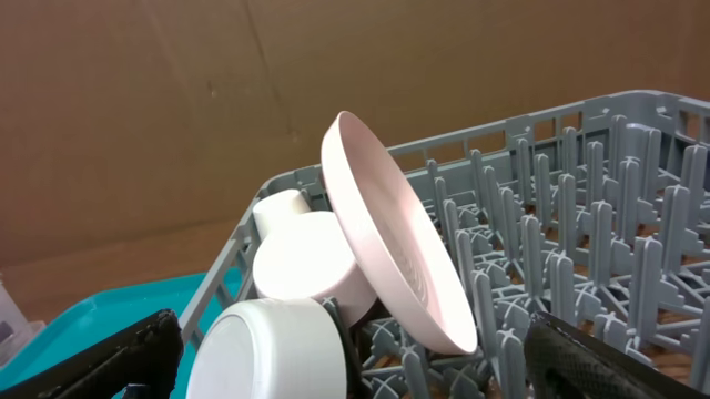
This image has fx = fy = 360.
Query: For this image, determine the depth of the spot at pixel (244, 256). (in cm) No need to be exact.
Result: 37 cm.
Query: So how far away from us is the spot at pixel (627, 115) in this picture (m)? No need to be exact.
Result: 0.43 m.
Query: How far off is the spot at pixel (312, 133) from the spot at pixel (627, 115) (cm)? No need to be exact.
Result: 43 cm.
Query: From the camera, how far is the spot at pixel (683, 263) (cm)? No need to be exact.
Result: 30 cm.
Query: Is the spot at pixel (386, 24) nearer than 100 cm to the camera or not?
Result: Yep.
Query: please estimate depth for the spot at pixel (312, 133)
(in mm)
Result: 599 mm.
